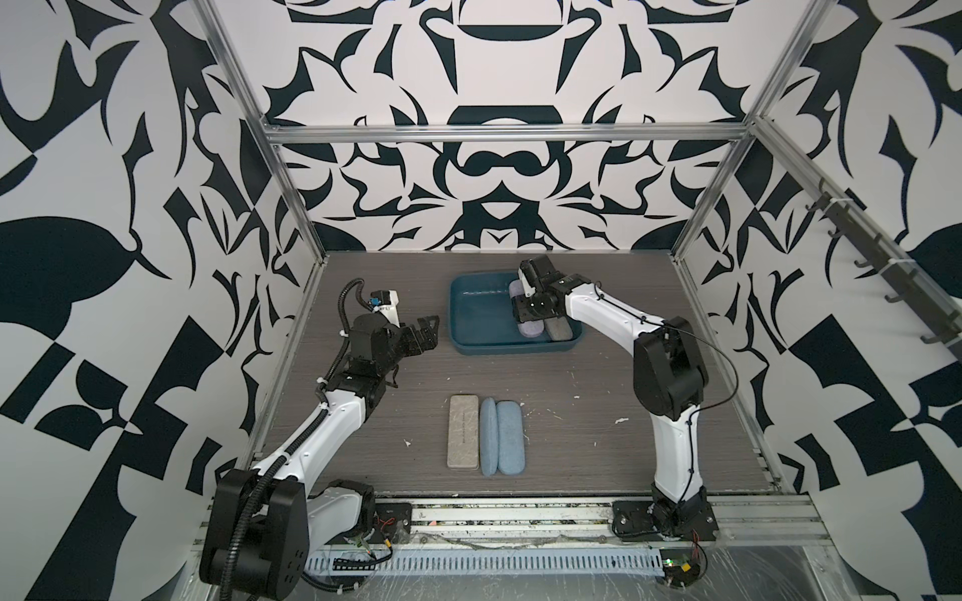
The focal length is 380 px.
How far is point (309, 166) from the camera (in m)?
1.031
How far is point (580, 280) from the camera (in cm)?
73.2
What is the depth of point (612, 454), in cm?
84.8
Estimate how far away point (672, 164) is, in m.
1.041
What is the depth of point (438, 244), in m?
1.251
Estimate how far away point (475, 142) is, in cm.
98.9
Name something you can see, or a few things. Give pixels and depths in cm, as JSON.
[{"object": "beige flat glasses case", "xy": [463, 431], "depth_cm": 83.9}, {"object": "grey glasses case", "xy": [558, 328], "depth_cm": 101.4}, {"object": "purple glasses case", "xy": [529, 329], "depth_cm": 95.0}, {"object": "teal plastic storage box", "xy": [482, 320], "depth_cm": 104.2}, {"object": "aluminium cage frame", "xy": [572, 128], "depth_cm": 97.3}]
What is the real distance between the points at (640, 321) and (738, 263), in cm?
60.6
